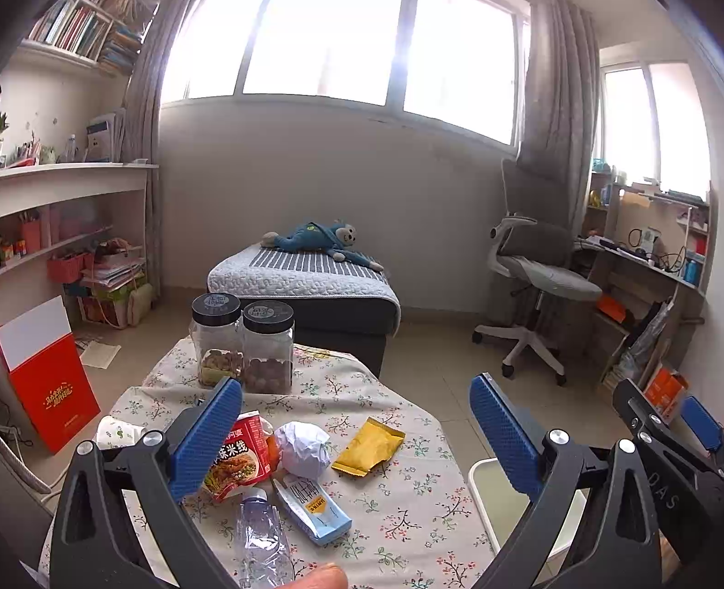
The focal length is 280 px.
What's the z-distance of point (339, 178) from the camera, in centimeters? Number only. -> 124.7
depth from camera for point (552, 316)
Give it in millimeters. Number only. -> 1441
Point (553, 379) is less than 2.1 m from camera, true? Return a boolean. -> True
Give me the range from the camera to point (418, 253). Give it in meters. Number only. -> 1.434
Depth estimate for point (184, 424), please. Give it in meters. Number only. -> 0.073
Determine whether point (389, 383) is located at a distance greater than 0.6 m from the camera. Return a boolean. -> True
